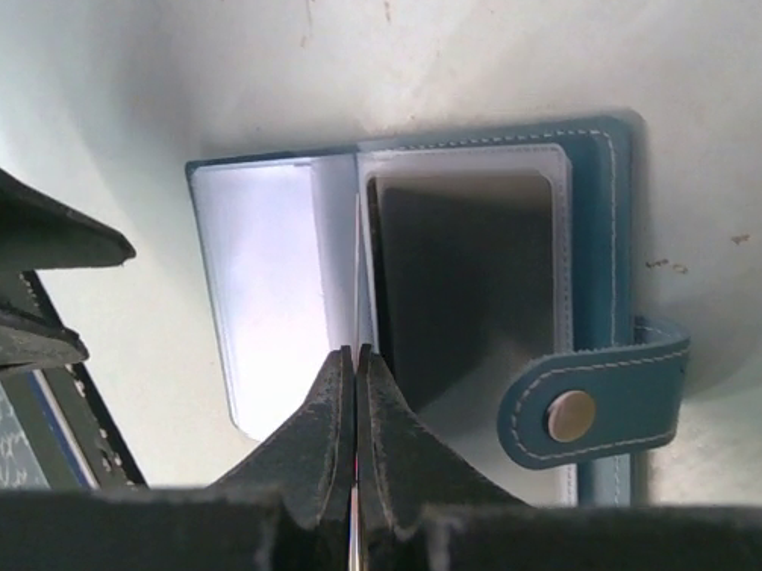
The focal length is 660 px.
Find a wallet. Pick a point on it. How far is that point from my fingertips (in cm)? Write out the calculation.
Where the fingertips would meet: pixel (356, 363), depth ≈ 14.9 cm
Wallet: pixel (430, 247), depth ≈ 16.0 cm
Forward = object depth - fingertip depth = 16.0 - 14.9 = 1.1 cm
Right of the fingertips ≈ 1.8 cm
Down from the fingertips ≈ -2.7 cm
Distance = √(forward² + right² + down²) = √(1.1² + 1.8² + (-2.7)²) = 3.4 cm
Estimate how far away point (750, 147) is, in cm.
11.7
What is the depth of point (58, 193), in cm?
33.3
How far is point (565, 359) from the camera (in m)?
0.113
